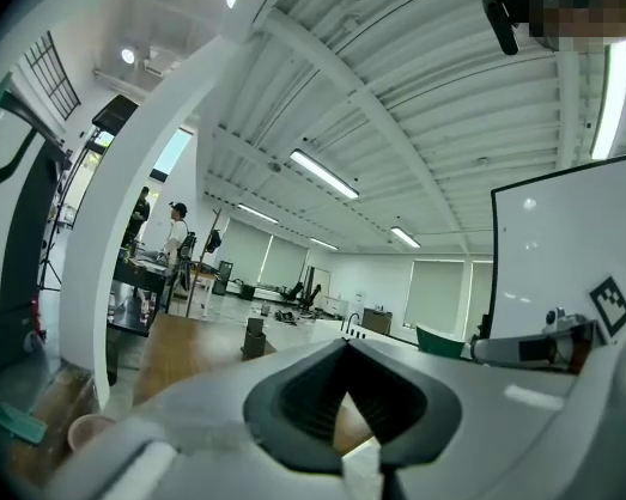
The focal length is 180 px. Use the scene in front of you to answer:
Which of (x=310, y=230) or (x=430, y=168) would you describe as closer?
(x=430, y=168)

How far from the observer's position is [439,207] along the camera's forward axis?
233.7 cm

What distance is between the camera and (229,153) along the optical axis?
302.7 centimetres

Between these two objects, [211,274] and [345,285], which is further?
[345,285]

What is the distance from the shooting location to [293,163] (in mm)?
2826

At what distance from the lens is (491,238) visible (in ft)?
9.40

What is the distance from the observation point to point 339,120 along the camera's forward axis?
5.794ft

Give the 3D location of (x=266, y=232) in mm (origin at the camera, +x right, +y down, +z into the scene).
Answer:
(-1471, -540, 5673)

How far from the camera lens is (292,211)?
15.972 ft

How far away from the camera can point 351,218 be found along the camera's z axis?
3802mm

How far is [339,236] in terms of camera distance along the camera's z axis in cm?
548.3

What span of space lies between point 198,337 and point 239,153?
2.66m

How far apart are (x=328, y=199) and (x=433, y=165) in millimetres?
1966

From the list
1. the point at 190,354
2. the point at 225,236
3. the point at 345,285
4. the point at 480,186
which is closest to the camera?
the point at 190,354

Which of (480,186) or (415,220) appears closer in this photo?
(480,186)

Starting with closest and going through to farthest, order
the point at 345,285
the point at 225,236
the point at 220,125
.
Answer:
1. the point at 220,125
2. the point at 225,236
3. the point at 345,285

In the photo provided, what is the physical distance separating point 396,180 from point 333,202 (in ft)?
4.43

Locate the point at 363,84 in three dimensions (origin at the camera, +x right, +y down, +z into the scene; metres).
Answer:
(0.394, -1.479, 1.224)

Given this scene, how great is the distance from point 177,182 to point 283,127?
4710 mm

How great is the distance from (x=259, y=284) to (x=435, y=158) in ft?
17.70

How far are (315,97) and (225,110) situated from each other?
51.40 inches

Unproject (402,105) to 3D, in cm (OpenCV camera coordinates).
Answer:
(81.6, -140.2, 132.3)

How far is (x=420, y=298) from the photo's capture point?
4.31 meters
